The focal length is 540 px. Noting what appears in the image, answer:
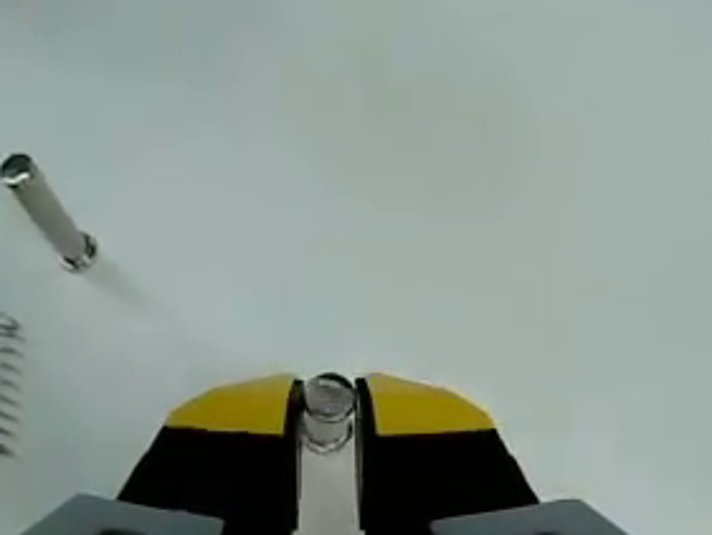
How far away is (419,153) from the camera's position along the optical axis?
0.220 metres

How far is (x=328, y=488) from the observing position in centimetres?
16.2

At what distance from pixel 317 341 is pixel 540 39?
199 mm

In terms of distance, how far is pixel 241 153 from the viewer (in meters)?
0.214

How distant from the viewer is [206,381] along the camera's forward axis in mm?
174

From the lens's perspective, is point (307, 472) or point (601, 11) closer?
point (307, 472)

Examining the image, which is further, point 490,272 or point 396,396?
point 490,272

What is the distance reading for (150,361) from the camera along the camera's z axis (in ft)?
0.572

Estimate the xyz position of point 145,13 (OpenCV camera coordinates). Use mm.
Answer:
(-113, -132, 248)

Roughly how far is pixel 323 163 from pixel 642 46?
0.680 feet

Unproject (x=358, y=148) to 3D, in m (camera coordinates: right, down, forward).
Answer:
(0.001, -0.049, 0.219)

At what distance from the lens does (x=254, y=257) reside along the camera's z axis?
0.195m

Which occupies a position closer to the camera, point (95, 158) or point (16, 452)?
point (16, 452)

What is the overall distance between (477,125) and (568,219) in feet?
0.192

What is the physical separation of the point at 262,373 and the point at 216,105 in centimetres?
12.1

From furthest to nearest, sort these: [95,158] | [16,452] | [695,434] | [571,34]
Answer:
[571,34] → [95,158] → [695,434] → [16,452]

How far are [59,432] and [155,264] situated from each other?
0.072m

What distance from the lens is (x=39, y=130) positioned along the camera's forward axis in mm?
210

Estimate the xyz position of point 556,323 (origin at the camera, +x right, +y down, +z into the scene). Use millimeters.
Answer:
(74, 23, 192)

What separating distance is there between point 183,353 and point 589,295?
0.150 m

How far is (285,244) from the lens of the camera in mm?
198

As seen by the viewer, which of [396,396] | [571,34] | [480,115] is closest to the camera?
[396,396]

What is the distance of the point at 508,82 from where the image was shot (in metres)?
0.243
